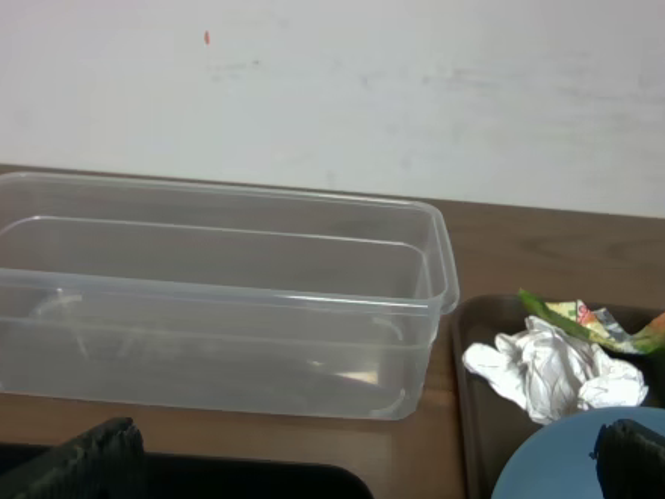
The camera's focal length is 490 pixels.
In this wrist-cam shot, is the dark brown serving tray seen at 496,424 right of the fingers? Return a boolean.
true
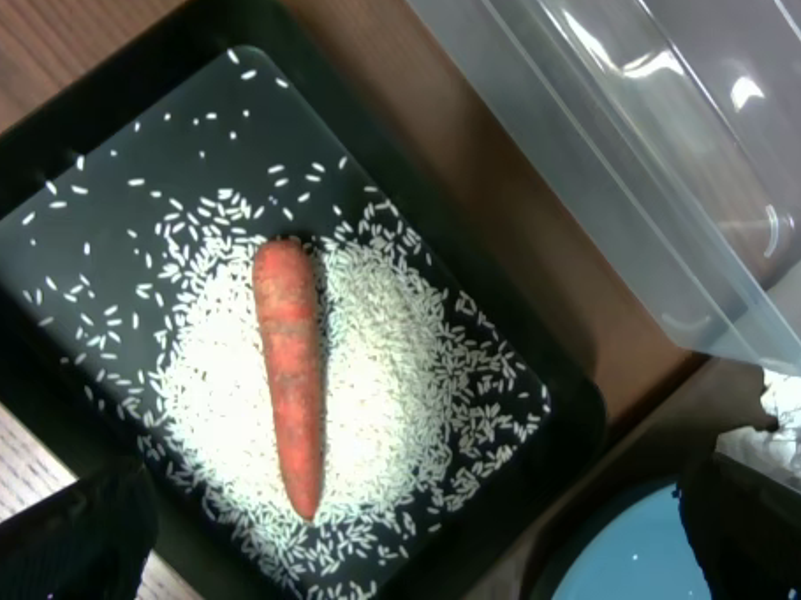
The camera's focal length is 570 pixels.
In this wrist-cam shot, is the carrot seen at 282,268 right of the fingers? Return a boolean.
false
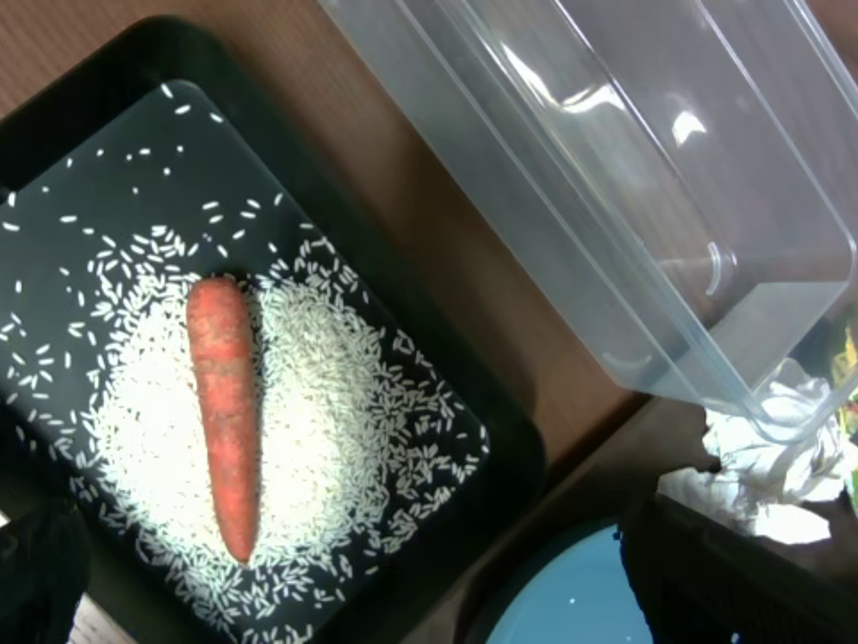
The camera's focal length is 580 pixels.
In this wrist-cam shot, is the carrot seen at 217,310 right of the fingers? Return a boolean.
false
